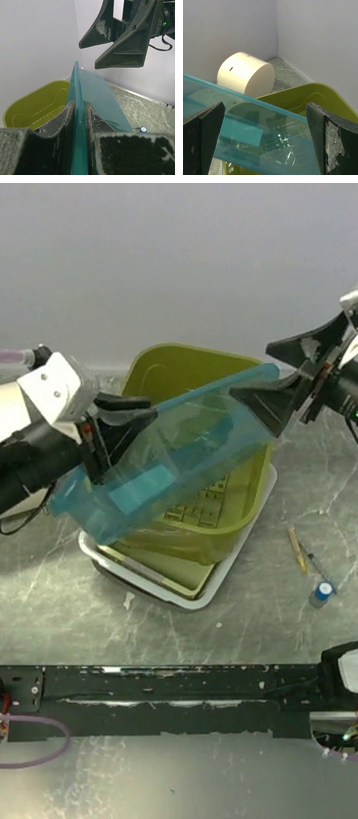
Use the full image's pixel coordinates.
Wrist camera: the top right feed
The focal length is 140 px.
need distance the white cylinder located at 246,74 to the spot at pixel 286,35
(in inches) roughly 18.2 in
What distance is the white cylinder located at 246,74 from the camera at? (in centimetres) roughly 58.0 cm
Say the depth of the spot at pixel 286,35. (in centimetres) roughly 89.1 cm
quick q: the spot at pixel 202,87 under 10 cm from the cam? no
